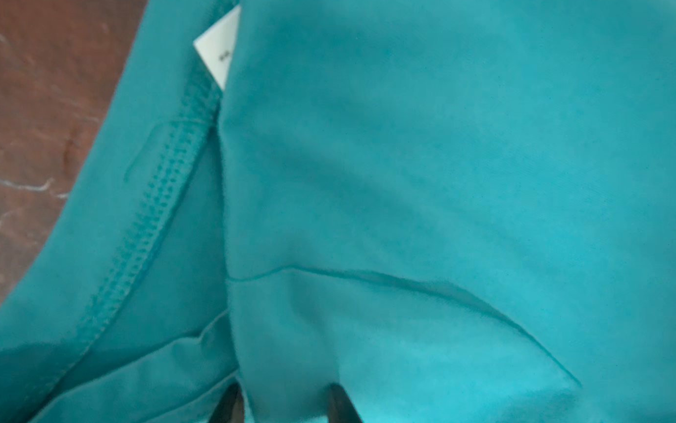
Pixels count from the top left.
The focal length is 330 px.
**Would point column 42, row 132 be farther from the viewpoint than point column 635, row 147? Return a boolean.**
false

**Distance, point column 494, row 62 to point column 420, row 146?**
~2.5 cm

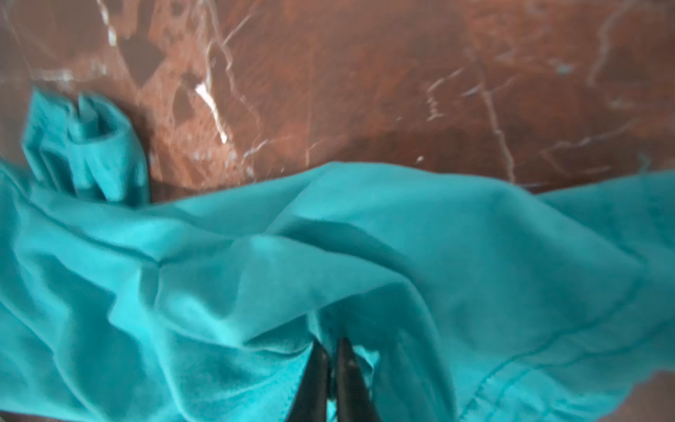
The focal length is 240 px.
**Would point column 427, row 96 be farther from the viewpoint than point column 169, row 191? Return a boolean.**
false

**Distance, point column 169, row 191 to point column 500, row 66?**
~15.7 cm

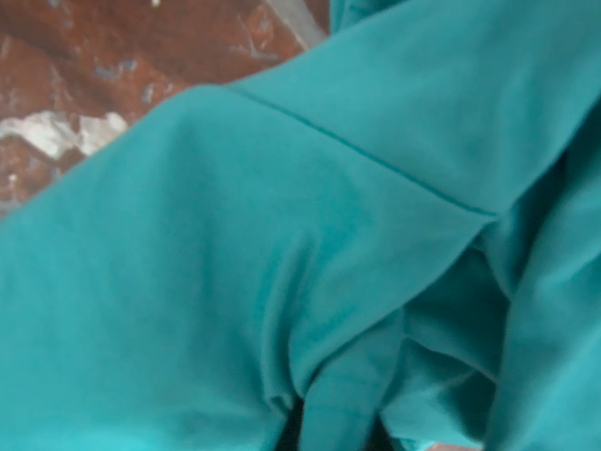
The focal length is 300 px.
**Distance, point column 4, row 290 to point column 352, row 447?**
~9.3 cm

